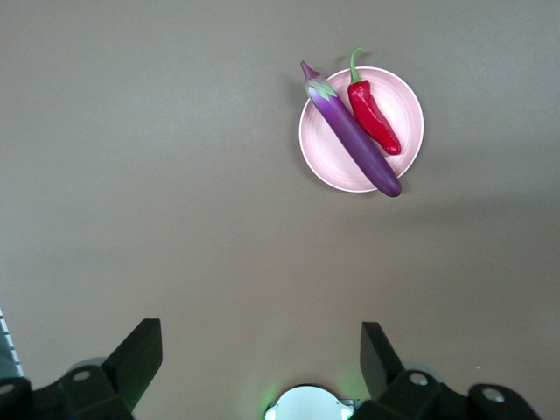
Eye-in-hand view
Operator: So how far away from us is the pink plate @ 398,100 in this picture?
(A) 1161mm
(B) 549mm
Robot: B
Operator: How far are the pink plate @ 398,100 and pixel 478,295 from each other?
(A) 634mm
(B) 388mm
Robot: B
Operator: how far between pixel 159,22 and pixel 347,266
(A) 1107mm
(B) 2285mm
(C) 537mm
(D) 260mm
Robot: C
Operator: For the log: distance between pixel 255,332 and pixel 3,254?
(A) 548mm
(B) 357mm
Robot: A
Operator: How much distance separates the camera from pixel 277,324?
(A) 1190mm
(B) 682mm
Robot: B
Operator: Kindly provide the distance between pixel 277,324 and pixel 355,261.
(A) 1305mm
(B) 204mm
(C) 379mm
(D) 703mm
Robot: B
